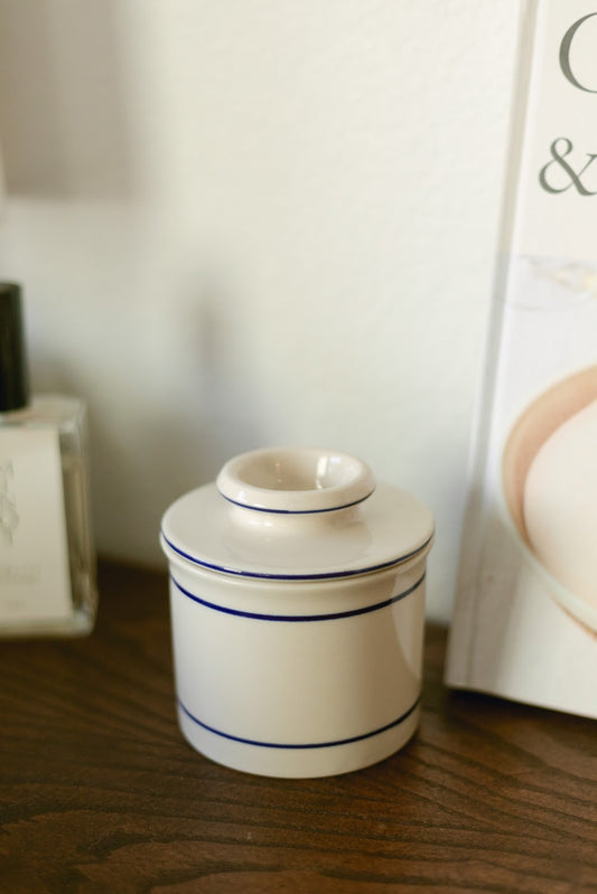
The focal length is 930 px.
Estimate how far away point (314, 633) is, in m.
0.415
